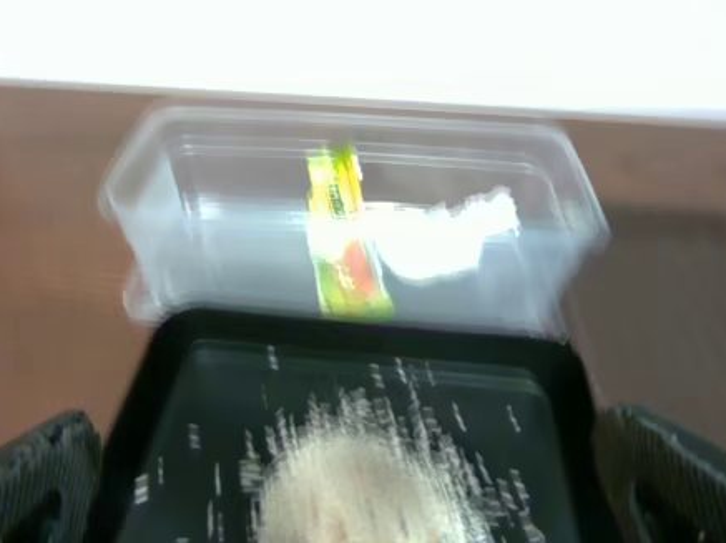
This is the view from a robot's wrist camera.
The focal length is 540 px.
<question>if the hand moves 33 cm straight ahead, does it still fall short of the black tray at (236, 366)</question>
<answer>No.</answer>
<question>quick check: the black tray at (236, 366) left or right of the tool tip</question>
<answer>Pretty sure it's left.</answer>
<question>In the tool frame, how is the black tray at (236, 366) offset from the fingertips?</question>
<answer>Shift 7.2 cm to the left, 16.2 cm down and 22.1 cm forward.</answer>
